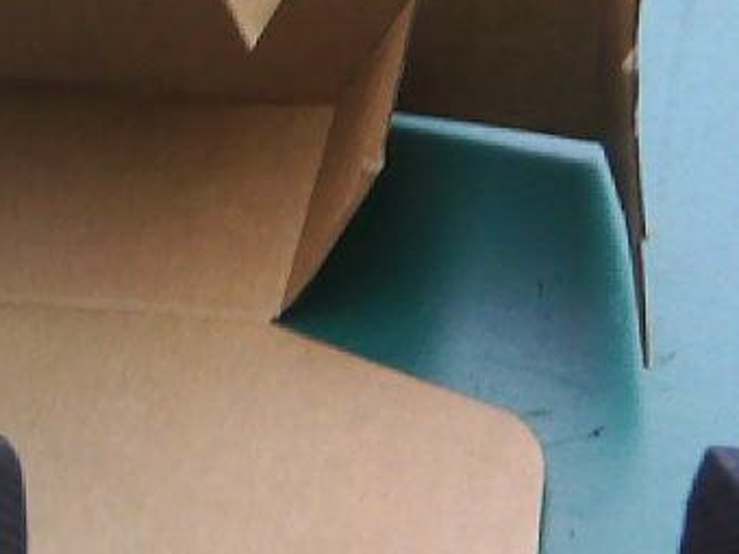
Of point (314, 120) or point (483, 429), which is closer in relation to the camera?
point (483, 429)

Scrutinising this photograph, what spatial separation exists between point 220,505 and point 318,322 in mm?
68

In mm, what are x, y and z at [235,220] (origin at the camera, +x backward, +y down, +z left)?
(-386, -20, 48)

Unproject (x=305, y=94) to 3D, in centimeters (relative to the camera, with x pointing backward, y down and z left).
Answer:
(-39.9, -6.8, 2.4)

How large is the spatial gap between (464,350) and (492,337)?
0.033 feet

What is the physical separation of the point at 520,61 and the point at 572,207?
5.6 cm

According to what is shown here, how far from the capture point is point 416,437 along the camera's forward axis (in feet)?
1.09

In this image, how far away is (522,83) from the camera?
358mm

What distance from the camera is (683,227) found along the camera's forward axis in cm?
36.2

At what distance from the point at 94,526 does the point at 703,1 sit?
295 millimetres

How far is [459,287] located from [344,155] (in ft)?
0.19

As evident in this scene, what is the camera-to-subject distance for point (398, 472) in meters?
0.33

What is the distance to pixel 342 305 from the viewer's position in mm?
361

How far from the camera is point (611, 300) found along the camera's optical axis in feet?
1.15

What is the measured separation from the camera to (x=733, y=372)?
33.1cm

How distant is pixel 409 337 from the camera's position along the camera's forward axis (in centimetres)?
35.1

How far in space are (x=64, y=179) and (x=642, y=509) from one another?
0.786 ft

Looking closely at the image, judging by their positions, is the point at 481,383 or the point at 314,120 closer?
the point at 481,383

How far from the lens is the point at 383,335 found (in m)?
0.35

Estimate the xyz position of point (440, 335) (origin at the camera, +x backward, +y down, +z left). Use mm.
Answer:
(-351, 19, -23)

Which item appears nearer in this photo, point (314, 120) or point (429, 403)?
point (429, 403)
